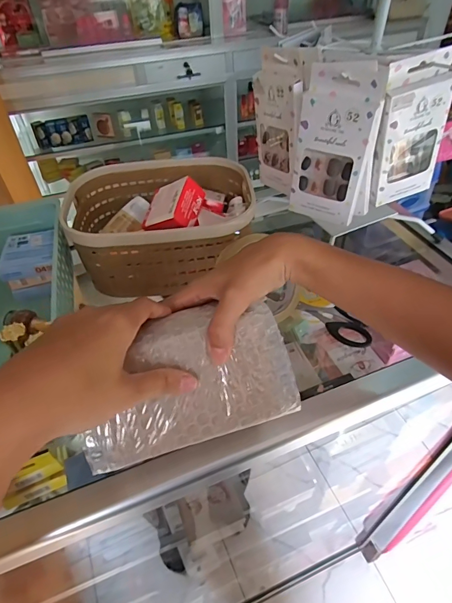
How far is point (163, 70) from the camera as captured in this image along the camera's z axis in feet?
4.969

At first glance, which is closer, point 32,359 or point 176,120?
point 32,359

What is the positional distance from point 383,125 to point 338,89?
5.9 centimetres

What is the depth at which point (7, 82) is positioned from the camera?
143.5 cm

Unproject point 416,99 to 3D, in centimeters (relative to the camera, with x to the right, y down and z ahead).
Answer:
(17.6, -18.6, 35.4)

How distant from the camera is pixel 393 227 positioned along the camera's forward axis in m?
0.572

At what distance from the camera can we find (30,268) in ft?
1.421

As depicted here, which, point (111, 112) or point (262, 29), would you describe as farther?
point (262, 29)

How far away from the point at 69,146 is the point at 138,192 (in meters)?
1.373

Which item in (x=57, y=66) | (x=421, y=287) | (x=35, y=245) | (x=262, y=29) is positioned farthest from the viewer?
(x=262, y=29)

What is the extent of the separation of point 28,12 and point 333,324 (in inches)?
71.36

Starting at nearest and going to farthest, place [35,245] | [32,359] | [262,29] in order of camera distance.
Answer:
[32,359] → [35,245] → [262,29]

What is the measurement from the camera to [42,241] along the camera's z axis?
45.3 cm

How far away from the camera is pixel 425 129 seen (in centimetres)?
38.1

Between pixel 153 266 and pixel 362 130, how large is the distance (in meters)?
0.248

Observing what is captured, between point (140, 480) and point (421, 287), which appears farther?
point (140, 480)

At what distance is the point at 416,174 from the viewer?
0.418 metres

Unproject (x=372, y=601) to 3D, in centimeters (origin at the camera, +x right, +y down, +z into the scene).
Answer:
(40.9, 83.8, 107.3)

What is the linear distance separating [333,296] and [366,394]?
31.2 centimetres

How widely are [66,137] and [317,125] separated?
1.538 m

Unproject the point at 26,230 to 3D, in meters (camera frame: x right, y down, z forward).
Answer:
(-0.248, -0.088, 0.477)

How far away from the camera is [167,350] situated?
0.906 feet

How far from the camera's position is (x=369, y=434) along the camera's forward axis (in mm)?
507
